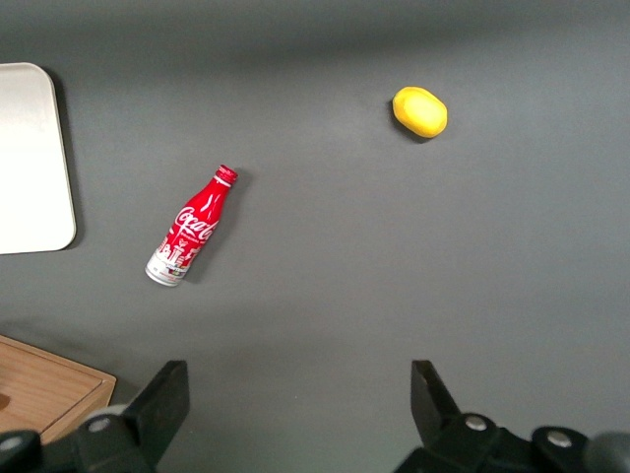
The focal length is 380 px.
[request] What's the depth to the surface at (400, 429), in centimetres?
[reply] 61.9
[request] Distance from the surface at (445, 288) to the surface at (554, 80), in centimetres?
[reply] 34.4
[request] How far is the surface at (570, 376) to the surface at (6, 234), in centimetres?
[reply] 91.5
[request] Tell me how far into the scene the surface at (570, 376) sits, measured from the camera. (Unit: centimetres)
[reply] 61.0
[request] Camera distance of the surface at (568, 288), in centimetres?
[reply] 58.9
[request] Please tell me the depth of the surface at (267, 271) as seen from the camera. (Unit: centimetres)
[reply] 58.3
